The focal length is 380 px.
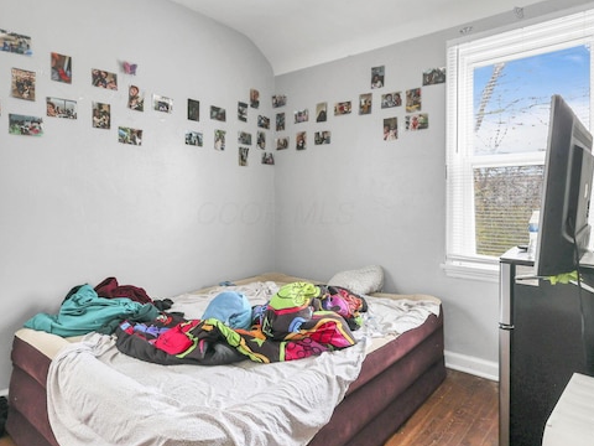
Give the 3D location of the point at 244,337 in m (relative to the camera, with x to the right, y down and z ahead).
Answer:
(-0.25, 0.53, 1.74)

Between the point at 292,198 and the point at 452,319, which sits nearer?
the point at 452,319

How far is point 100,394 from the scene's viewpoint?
1293mm

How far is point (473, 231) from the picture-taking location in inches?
108

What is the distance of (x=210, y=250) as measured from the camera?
122 inches

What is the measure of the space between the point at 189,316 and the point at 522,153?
2378 mm

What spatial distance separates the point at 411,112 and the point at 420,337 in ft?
5.34

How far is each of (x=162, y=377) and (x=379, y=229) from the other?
206 centimetres

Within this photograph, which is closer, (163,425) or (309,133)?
(163,425)

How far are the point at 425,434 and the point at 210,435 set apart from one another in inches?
52.7

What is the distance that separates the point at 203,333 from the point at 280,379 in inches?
16.1

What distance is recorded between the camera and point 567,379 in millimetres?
1601

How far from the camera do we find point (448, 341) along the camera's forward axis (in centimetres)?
281

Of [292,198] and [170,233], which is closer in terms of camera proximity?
[170,233]

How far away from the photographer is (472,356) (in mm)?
2718

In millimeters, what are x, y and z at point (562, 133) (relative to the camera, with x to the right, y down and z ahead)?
(845, -289, 1250)

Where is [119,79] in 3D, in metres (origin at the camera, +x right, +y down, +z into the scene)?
(-1.19, -0.96, 2.42)

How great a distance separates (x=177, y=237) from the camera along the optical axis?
284 centimetres

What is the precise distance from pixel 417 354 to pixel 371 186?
1364 mm

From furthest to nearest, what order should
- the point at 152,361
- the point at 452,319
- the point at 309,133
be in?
the point at 309,133 → the point at 452,319 → the point at 152,361

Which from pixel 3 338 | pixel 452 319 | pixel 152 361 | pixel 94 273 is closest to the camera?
pixel 152 361

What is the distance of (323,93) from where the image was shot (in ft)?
10.9

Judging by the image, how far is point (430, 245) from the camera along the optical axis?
2848 mm
